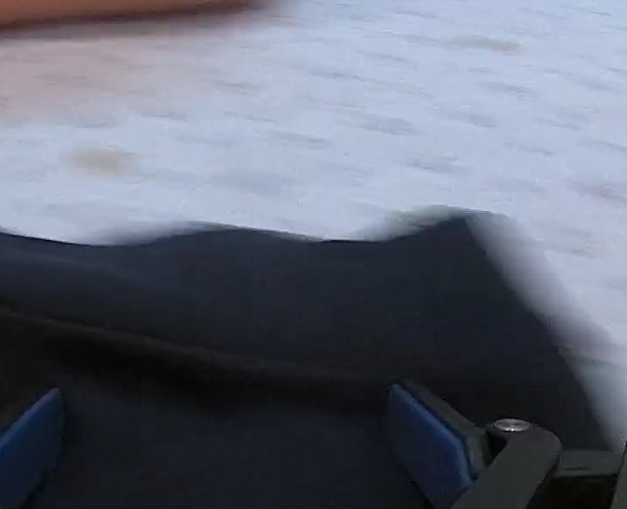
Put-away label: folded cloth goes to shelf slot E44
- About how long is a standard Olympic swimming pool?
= 50 metres
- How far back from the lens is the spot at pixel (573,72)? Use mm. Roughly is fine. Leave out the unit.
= 322
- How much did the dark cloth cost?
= Can't tell from a photo.
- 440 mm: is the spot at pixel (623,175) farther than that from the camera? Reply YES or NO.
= NO.
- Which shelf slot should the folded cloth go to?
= Shelf slot E44
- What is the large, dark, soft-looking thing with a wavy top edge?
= A piece of dark fabric
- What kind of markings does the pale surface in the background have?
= It has faint, blurry streaks and smudges, mostly greyish with a few tan ones.
